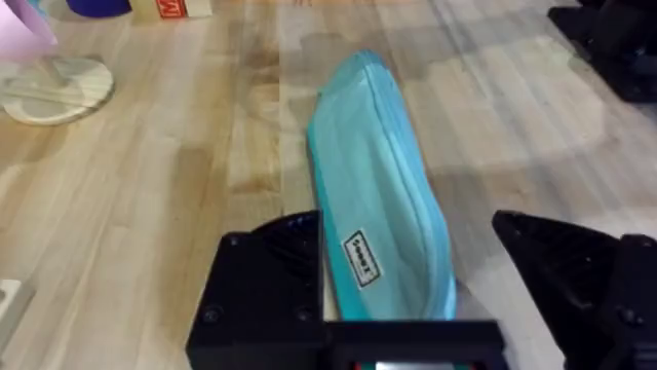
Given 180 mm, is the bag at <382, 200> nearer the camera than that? No
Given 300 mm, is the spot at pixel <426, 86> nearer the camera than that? No
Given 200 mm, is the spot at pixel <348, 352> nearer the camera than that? Yes
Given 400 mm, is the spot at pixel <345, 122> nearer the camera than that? Yes
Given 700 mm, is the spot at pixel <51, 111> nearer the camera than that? Yes
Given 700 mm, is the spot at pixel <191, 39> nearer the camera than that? Yes
